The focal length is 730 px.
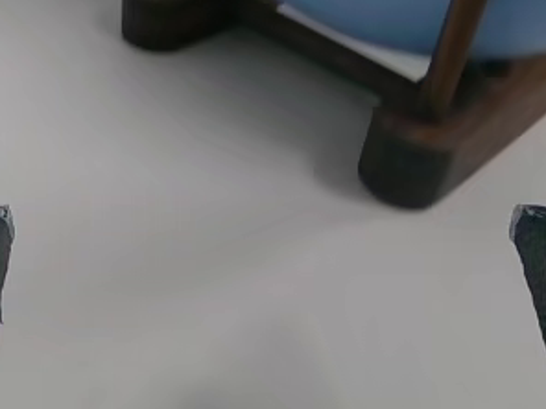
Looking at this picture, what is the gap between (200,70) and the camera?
0.220 meters

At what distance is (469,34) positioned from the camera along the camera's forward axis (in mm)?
171

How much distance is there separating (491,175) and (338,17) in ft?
0.199

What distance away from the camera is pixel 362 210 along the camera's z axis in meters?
0.185

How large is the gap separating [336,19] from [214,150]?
0.172ft

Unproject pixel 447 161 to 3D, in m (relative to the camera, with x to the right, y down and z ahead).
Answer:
(0.042, -0.011, 0.183)

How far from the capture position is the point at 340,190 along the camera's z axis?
0.190 meters

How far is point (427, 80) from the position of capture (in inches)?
7.17

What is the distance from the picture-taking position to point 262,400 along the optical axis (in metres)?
0.134

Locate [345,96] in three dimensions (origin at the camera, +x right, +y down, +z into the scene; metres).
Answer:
(0.022, -0.033, 0.224)

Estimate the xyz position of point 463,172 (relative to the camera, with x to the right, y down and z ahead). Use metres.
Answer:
(0.049, -0.009, 0.196)

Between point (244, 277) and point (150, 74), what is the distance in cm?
8.3

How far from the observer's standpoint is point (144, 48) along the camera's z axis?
0.224m

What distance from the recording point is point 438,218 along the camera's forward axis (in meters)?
0.188

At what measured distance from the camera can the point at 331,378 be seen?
0.463 feet

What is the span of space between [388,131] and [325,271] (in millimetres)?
41
